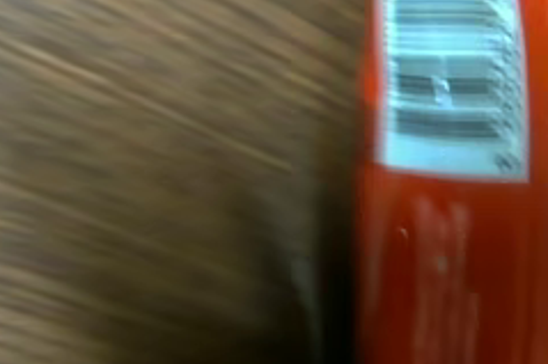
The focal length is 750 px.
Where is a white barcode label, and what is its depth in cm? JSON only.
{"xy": [452, 124], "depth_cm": 8.8}
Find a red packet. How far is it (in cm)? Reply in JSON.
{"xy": [482, 236], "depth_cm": 8.8}
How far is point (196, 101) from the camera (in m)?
0.089
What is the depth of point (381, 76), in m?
0.090
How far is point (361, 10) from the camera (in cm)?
9.4
